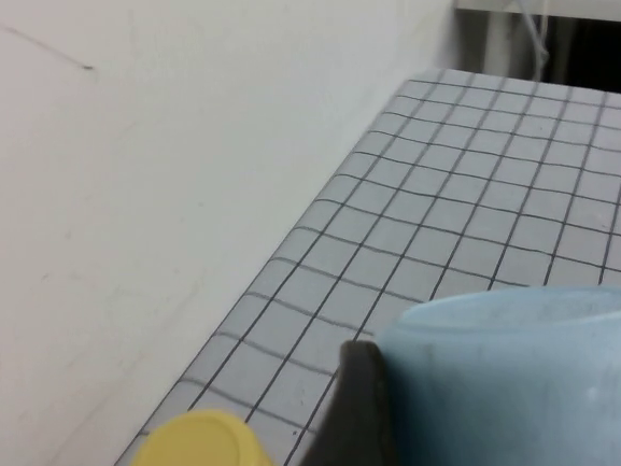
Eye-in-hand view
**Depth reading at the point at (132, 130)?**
404 mm

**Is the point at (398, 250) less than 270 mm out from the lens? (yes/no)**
no

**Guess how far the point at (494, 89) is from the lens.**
905 mm

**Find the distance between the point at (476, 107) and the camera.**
866 mm

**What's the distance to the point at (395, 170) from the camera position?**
750 mm

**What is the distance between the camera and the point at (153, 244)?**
447 mm

